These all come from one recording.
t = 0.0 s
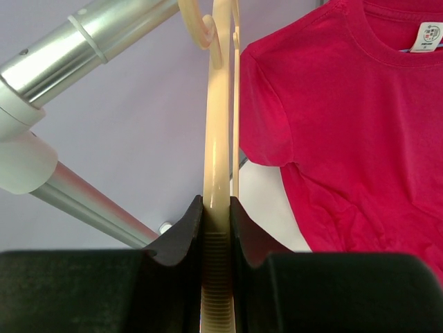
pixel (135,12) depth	0.106 m.
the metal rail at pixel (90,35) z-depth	0.101 m.
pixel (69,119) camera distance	0.323 m.
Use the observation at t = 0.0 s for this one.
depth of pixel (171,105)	0.435 m.
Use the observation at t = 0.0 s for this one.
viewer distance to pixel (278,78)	0.347 m.
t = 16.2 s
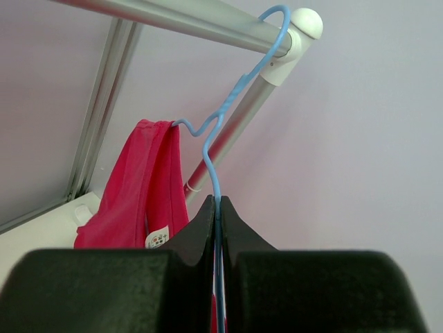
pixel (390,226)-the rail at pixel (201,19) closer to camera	The rail at pixel (201,19).
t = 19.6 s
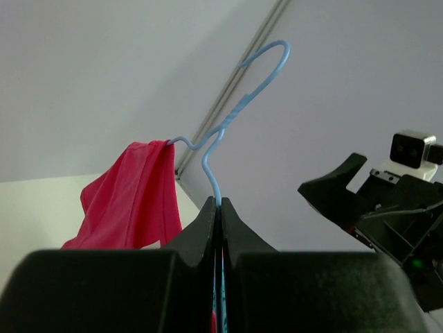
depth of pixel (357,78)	0.742 m.
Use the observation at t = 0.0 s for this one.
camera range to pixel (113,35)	0.105 m.
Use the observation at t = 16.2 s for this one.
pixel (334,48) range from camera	0.303 m.
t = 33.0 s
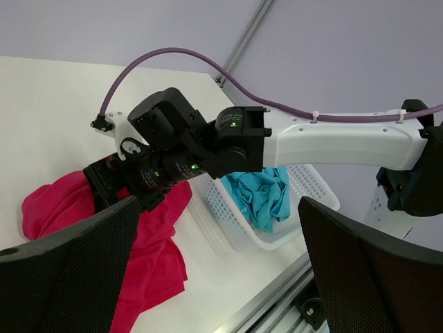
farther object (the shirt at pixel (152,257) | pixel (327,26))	Pixel (327,26).
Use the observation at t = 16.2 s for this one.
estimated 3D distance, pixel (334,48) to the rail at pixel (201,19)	0.229 m.
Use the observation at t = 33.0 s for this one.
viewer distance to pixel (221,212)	0.552 m.
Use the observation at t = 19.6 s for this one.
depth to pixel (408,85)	0.679 m.
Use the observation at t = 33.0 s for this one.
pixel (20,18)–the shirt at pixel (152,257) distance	0.553 m.
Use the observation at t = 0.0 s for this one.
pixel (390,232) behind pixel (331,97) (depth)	0.130 m.
